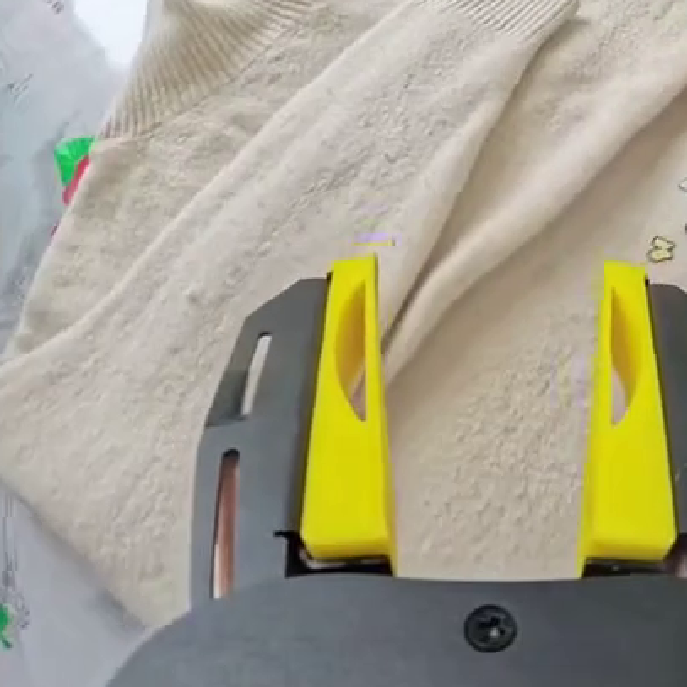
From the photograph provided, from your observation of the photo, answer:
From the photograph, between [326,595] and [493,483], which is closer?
[326,595]

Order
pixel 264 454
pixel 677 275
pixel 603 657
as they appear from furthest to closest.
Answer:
pixel 677 275, pixel 264 454, pixel 603 657

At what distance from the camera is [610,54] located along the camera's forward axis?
0.844ft

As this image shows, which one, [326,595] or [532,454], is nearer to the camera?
[326,595]

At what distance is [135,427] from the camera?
0.971 ft

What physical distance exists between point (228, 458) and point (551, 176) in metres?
0.255

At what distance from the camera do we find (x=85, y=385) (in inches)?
12.40

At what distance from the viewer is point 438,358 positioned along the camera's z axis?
0.873 feet

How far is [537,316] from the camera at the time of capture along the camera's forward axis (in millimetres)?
256

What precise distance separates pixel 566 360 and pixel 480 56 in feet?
0.670

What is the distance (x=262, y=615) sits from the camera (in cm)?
5.8

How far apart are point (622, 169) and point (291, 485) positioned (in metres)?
0.286

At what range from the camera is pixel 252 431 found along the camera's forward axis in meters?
0.086

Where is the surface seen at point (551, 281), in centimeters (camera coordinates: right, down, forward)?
(12.0, -3.5, 25.7)

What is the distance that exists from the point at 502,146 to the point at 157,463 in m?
0.291

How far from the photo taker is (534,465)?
0.242 meters

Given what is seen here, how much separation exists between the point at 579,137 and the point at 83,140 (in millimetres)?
402

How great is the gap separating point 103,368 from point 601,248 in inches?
12.77

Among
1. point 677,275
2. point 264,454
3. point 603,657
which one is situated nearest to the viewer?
point 603,657

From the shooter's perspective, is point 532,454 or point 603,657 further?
point 532,454

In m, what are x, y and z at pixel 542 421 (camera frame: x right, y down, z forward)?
(0.106, 0.045, 0.245)

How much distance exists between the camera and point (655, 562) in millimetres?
57

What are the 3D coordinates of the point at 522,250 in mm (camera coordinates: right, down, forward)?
(104, -54, 262)
